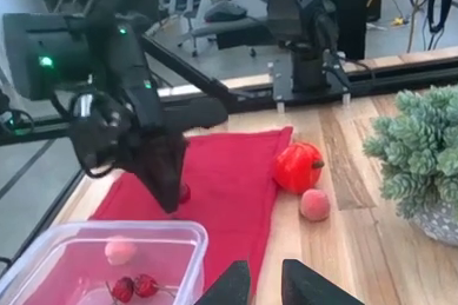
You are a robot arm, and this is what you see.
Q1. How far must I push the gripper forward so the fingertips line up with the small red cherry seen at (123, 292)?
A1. 8.4 in

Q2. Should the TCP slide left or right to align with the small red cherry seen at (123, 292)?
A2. left

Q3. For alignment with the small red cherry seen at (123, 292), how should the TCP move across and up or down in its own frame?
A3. 4.4 in to the left; 5.7 in down

